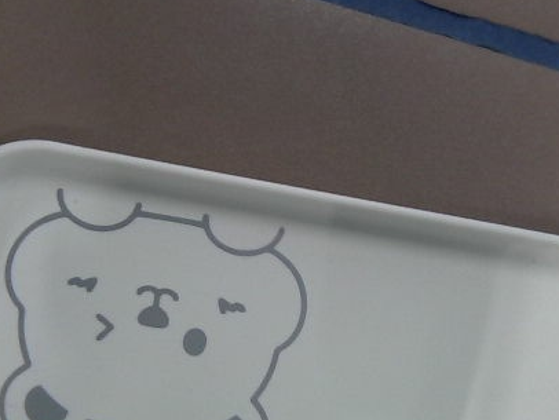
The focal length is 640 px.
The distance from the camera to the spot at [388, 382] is 0.22 meters.
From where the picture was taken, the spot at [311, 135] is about 0.22 meters away.
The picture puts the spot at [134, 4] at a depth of 0.22 meters.
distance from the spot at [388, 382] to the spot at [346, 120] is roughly 0.09 meters
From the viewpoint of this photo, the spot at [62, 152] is 0.21 meters away.
